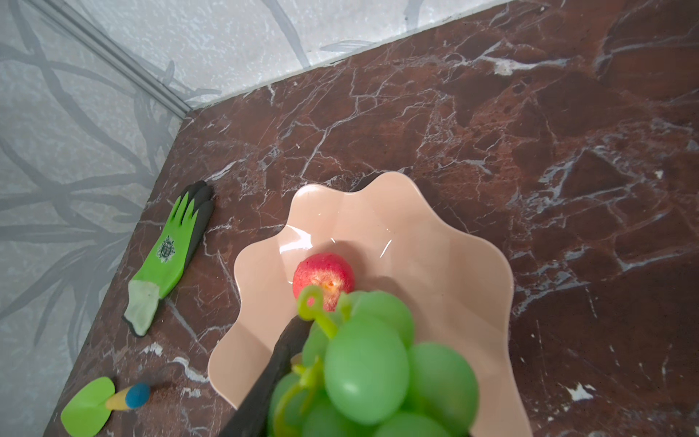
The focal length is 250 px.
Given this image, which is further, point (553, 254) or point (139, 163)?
point (139, 163)

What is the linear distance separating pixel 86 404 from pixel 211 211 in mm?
329

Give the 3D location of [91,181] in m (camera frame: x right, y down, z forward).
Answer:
(-0.523, -0.075, 0.514)

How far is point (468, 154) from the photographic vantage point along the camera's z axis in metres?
0.261

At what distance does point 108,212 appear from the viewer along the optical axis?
1.767 feet

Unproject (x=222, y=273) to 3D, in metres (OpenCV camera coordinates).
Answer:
(-0.174, 0.074, 0.361)

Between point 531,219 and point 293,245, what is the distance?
0.745ft

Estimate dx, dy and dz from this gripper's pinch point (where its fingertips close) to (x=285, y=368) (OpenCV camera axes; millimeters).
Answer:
(-17, -5, -15)

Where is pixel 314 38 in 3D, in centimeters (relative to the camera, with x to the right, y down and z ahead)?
(-4.8, -30.2, 43.8)

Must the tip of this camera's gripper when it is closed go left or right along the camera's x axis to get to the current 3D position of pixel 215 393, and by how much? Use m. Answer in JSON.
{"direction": "left", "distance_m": 0.148}

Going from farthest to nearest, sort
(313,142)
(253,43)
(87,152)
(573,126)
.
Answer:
(87,152) → (253,43) → (313,142) → (573,126)

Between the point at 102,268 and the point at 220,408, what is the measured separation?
462 mm

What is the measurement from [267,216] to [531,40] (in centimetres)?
38.0

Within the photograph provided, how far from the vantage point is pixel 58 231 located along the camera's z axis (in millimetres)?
474

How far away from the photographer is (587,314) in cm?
17.9

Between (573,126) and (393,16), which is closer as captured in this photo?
(573,126)

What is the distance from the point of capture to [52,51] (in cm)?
46.6

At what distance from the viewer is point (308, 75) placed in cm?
44.4

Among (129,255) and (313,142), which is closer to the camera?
(313,142)

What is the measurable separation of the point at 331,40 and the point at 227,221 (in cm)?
34.5

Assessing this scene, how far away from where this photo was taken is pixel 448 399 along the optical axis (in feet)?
0.223

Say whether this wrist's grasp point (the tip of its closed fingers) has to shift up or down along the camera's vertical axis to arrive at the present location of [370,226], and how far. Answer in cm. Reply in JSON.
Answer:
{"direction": "up", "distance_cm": 4.3}

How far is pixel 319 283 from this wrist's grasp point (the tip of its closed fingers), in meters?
0.125

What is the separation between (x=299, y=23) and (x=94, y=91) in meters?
0.463

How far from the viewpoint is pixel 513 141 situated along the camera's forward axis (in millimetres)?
245

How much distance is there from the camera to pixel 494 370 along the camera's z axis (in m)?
0.153

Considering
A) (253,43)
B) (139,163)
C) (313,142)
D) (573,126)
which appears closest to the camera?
(573,126)
